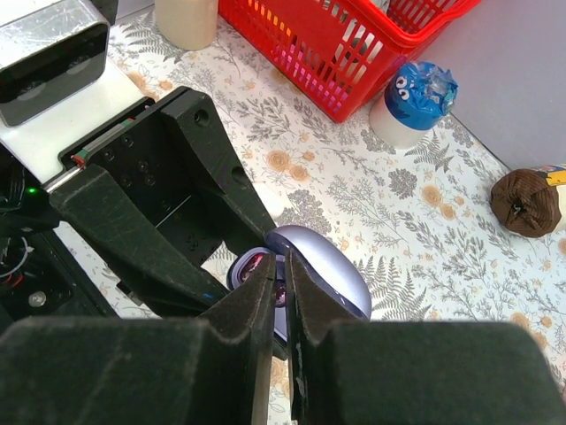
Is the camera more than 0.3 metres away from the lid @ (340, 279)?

nope

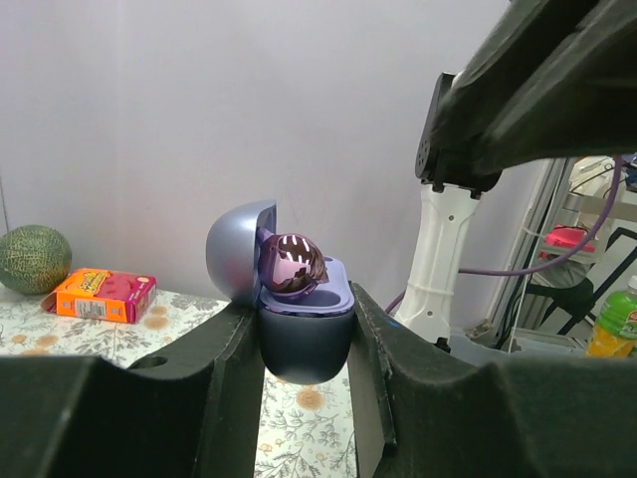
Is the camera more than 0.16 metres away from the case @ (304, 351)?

nope

